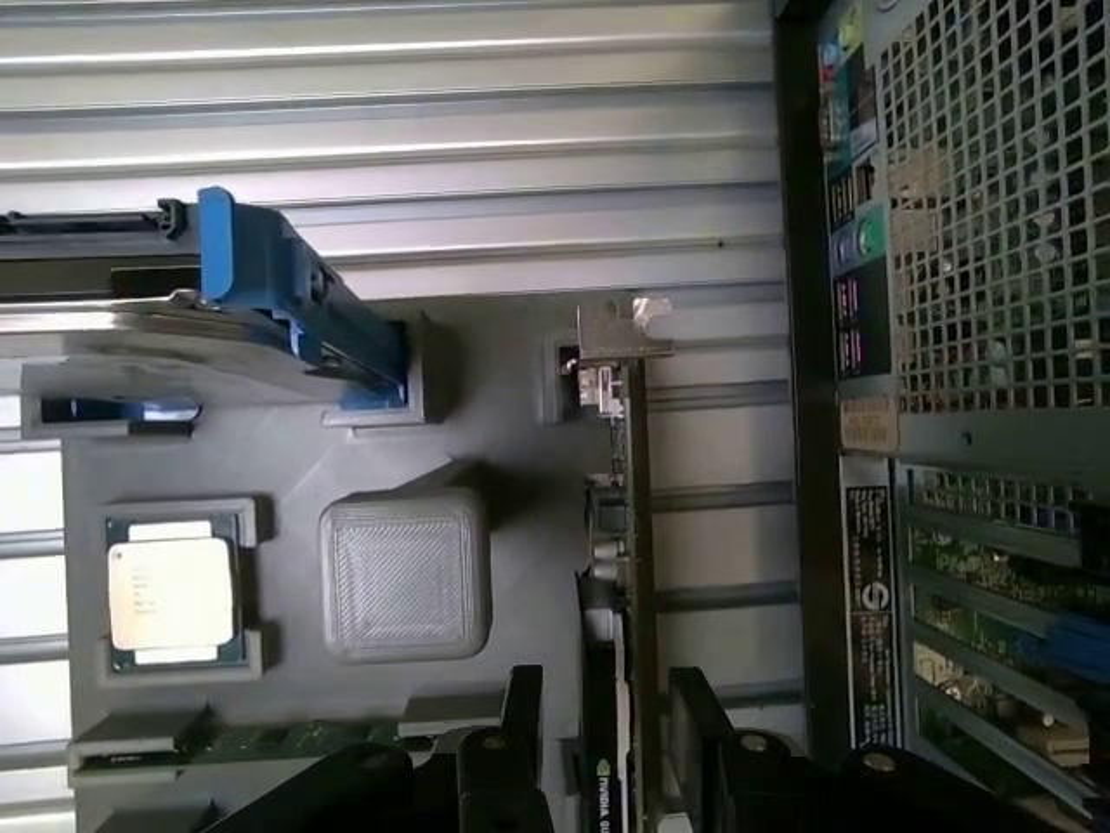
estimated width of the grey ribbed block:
0.03 m
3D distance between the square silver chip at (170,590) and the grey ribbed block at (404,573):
0.16 m
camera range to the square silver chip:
0.23 m
